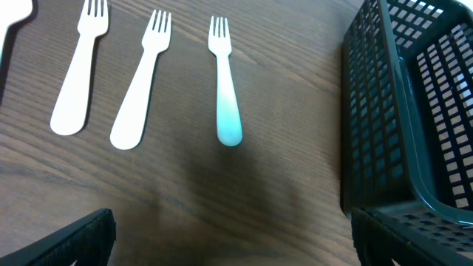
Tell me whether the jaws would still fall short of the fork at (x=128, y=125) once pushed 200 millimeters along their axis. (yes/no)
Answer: no
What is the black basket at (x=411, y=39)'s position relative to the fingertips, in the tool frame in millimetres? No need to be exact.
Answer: 234 millimeters right, then 45 millimeters up, then 274 millimeters forward
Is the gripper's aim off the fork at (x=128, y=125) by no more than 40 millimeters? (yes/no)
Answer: no
